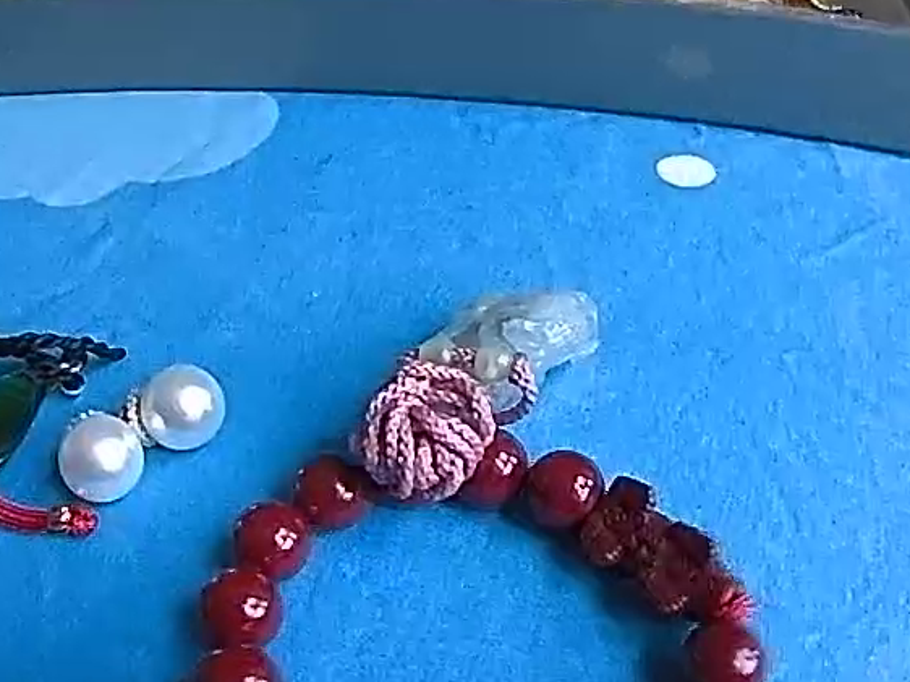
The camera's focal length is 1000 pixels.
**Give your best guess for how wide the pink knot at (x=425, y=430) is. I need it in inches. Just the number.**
0.7

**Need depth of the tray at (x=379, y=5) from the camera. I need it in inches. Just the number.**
8.1

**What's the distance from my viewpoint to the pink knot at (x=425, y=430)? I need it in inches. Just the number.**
5.2

